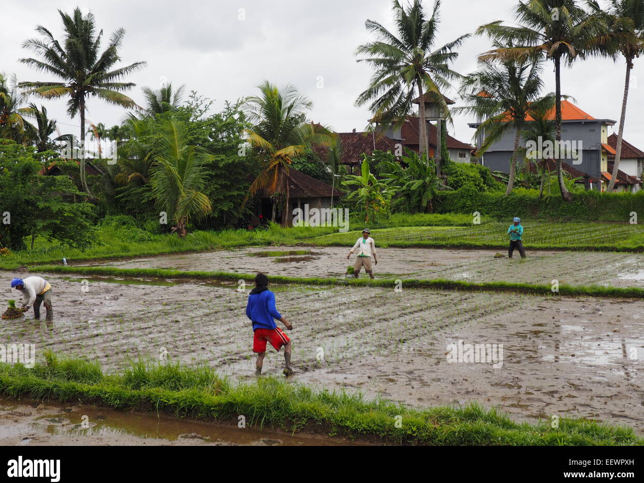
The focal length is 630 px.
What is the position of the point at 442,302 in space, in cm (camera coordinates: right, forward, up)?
(234, 1235, -118)

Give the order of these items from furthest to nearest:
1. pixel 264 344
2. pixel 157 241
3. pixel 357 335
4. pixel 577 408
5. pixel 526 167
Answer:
pixel 526 167
pixel 157 241
pixel 357 335
pixel 264 344
pixel 577 408

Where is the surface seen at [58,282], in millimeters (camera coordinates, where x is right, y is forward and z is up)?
(-6557, 15719, -1013)

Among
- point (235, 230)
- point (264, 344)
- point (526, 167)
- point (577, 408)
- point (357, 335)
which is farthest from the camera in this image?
point (526, 167)

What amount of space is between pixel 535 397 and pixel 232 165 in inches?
1042

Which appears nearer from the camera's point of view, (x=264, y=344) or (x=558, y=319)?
(x=264, y=344)

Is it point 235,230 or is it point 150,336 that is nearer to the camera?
point 150,336

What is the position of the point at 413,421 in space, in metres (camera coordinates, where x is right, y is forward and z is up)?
(0.78, 5.40, -1.53)

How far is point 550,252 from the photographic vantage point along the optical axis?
21.6 meters

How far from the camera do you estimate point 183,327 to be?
10.0 metres

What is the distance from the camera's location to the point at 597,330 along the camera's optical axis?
378 inches

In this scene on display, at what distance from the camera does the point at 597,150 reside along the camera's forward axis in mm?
51719

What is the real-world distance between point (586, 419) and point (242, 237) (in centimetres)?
2271

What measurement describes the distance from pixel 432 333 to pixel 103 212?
28.0m

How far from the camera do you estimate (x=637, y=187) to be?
6229cm

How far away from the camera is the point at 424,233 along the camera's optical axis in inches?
1138

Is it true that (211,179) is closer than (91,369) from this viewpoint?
No

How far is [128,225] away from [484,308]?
22916 mm

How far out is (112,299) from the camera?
13.0 m

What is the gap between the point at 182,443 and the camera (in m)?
5.52

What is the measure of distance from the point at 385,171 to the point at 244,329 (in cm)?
3231
